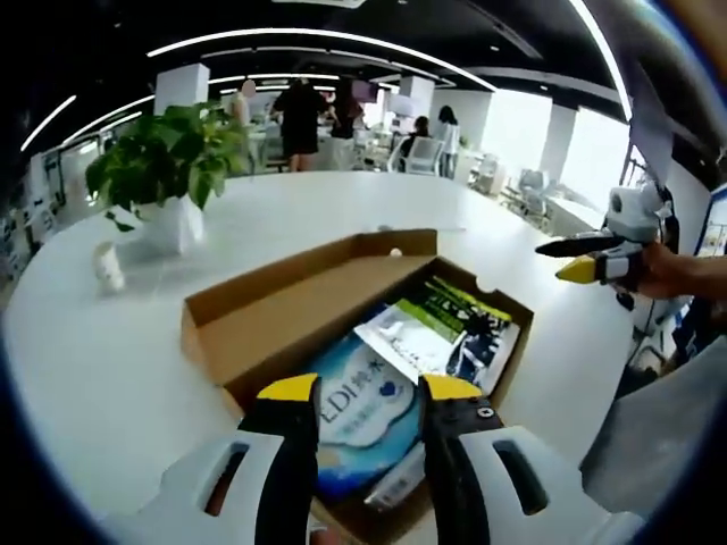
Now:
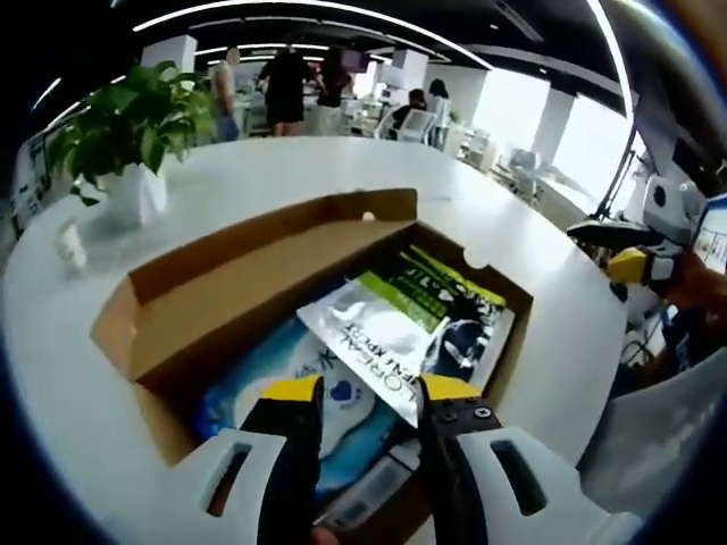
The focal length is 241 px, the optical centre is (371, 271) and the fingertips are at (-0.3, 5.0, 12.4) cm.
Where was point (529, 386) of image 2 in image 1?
[534, 389]
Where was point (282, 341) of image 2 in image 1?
[340, 353]
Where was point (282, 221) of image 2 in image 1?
[323, 257]
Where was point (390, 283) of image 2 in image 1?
[419, 307]
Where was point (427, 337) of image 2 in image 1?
[450, 347]
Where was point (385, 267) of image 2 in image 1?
[414, 294]
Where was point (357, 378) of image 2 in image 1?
[402, 378]
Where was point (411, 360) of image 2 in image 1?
[439, 363]
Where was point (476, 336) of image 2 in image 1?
[488, 345]
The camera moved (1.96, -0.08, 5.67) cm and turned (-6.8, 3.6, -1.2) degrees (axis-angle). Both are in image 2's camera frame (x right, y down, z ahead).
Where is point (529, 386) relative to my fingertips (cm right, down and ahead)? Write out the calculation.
In image 1: (534, 389)
Lens distortion: too large to triangulate
Depth ~ 21.9 cm
Right of the camera ~ 19.1 cm
Down from the camera ~ 13.8 cm
Offset = (right, down, depth) - fingertips = (19.1, 13.8, 21.9) - (-0.3, 5.0, 12.4) = (19.4, 8.8, 9.5) cm
If I closed now, would that point be between the fingertips? no
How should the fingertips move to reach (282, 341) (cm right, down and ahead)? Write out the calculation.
In image 1: (340, 353)
Lens distortion: too large to triangulate
Depth ~ 16.0 cm
Right of the camera ~ -6.4 cm
Down from the camera ~ 5.0 cm
Offset = (right, down, depth) - fingertips = (-6.4, 5.0, 16.0) - (-0.3, 5.0, 12.4) = (-6.1, 0.0, 3.6) cm
If I closed now, would that point be between the fingertips? no
